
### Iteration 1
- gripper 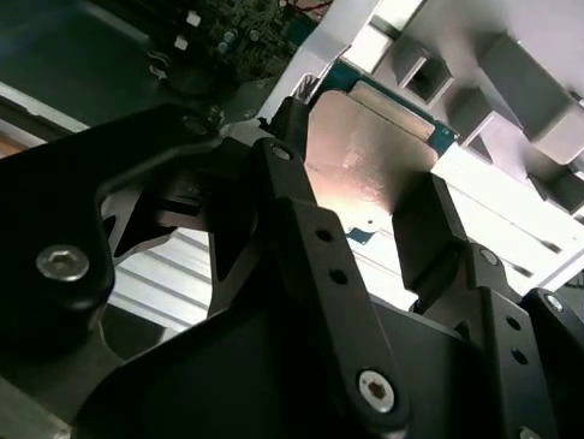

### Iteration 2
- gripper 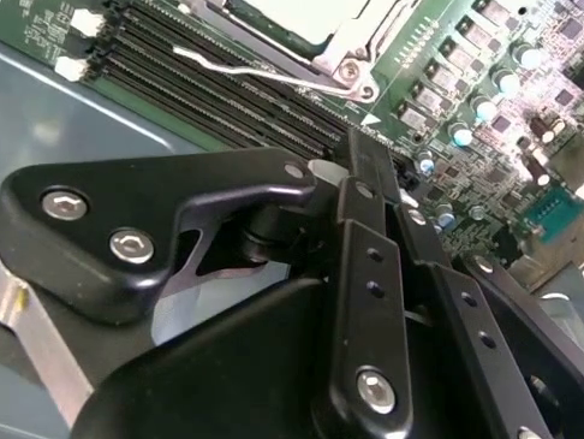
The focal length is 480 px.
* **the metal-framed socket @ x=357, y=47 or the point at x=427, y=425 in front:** The point at x=427, y=425
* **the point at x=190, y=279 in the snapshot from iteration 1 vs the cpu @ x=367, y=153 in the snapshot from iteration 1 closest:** The cpu @ x=367, y=153 in the snapshot from iteration 1
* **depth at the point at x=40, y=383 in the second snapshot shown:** 8.1 centimeters
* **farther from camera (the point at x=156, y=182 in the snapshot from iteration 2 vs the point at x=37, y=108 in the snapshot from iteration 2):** The point at x=37, y=108 in the snapshot from iteration 2
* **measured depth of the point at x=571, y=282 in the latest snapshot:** 20.2 centimeters
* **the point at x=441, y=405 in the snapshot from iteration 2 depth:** 7.4 centimeters
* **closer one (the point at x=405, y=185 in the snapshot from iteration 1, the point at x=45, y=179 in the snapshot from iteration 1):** The point at x=45, y=179 in the snapshot from iteration 1
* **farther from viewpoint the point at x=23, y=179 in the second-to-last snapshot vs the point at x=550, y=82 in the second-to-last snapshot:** The point at x=550, y=82 in the second-to-last snapshot
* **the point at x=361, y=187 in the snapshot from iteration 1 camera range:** 15.0 centimeters
